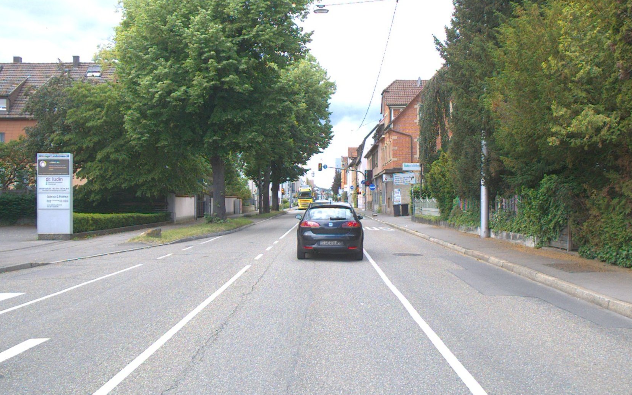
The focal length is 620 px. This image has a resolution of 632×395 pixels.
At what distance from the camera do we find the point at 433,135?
45832 millimetres

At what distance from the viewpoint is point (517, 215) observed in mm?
20238

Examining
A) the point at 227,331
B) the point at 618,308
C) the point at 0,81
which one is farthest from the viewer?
the point at 0,81

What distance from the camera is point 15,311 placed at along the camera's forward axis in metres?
9.58

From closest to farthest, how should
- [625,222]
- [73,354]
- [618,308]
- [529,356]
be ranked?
[529,356]
[73,354]
[618,308]
[625,222]

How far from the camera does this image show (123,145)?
36.3 meters

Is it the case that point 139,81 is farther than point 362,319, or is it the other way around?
point 139,81

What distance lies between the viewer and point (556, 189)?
53.7 feet

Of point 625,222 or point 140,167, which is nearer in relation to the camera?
point 625,222

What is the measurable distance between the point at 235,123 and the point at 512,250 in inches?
711

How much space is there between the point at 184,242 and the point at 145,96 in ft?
28.5

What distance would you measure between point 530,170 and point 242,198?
55524 millimetres

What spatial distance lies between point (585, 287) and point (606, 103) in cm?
348

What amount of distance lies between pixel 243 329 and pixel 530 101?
25.1 feet

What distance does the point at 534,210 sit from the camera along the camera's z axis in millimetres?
17556

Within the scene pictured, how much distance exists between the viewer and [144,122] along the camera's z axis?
104 ft

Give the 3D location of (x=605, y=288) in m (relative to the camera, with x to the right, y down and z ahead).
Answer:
(4.70, 1.41, 9.91)

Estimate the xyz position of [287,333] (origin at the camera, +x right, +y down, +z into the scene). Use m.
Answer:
(-0.34, 1.53, 7.26)

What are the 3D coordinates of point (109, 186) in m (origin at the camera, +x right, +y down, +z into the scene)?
(-12.12, -0.62, 36.53)

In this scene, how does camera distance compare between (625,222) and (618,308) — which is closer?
(618,308)

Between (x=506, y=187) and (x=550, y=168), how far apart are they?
528 cm

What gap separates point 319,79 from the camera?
61.8 metres

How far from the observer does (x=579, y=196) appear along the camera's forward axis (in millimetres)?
15798
